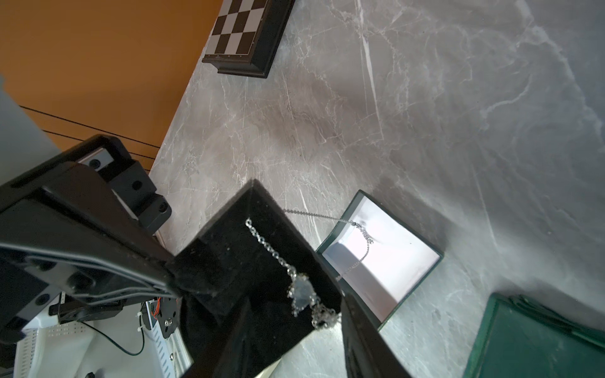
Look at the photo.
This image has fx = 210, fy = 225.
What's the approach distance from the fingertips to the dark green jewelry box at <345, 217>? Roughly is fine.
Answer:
13 centimeters
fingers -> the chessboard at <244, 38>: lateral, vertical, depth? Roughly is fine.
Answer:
9 centimeters to the left, 13 centimeters up and 34 centimeters forward
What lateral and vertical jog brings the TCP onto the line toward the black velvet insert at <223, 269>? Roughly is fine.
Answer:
3 centimeters to the left and 2 centimeters up
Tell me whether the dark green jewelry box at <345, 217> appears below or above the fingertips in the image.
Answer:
above
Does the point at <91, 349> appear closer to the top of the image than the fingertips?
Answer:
no
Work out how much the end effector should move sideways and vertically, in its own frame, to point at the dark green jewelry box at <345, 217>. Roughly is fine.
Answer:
5 centimeters to the right and 4 centimeters down
